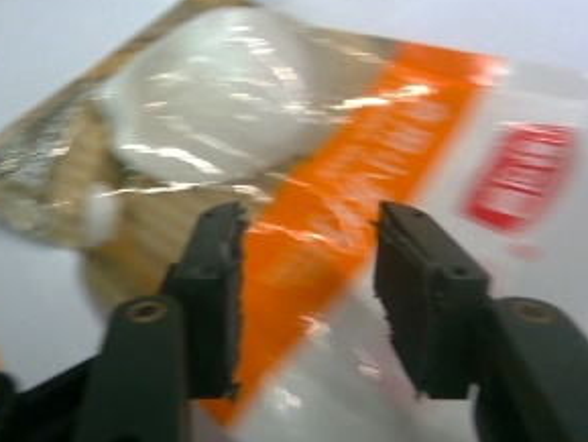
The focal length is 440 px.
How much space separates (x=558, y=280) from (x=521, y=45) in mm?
127

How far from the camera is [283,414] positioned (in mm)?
149

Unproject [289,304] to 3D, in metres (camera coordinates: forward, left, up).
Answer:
(0.151, 0.002, -0.028)

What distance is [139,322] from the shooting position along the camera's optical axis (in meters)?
0.067

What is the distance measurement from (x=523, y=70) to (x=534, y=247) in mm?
96

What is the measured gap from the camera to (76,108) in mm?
164

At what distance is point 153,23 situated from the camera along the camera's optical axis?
21.3 centimetres

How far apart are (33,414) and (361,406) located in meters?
0.116

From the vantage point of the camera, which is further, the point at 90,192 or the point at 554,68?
the point at 554,68

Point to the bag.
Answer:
[412,135]

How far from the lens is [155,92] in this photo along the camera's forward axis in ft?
0.521

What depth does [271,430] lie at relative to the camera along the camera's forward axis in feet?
0.481

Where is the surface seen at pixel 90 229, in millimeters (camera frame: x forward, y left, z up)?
(151, 71, -3)

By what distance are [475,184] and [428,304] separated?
12.8 centimetres

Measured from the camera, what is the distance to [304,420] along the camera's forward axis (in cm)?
14.9

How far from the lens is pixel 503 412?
6.7 cm

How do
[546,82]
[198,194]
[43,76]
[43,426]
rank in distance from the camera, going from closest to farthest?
[43,426] → [198,194] → [43,76] → [546,82]

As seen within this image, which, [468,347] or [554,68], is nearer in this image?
[468,347]
